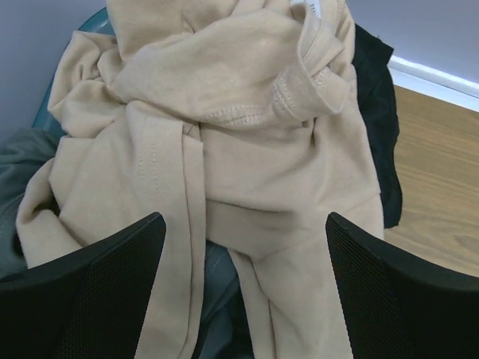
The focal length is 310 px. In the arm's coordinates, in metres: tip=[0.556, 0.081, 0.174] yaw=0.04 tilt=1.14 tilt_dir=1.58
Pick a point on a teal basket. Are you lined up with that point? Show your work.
Teal basket: pixel (99, 25)
Where the gripper would land if lowered vertically: (242, 226)
Offset right in the picture ≈ -0.110 m
Offset up in the picture ≈ 0.156 m
Picture right, in the arm's axes = (cos(yaw), sin(yaw)) = (cos(0.04), sin(0.04)) = (0.999, 0.040)
Picture up, in the arm's axes = (-sin(yaw), cos(yaw)) = (-0.040, 0.999)
Move = offset right · picture right + offset up · picture up = -0.110 · (0.999, 0.040) + 0.156 · (-0.040, 0.999) = (-0.116, 0.151) m
Goal = tip + move = (0.556, 0.081) + (-0.116, 0.151) = (0.440, 0.232) m
Length of the move = √((-0.116)² + 0.151²) = 0.190 m
Lined up (within 0.02 m)? 0.190 ≥ 0.02, so no
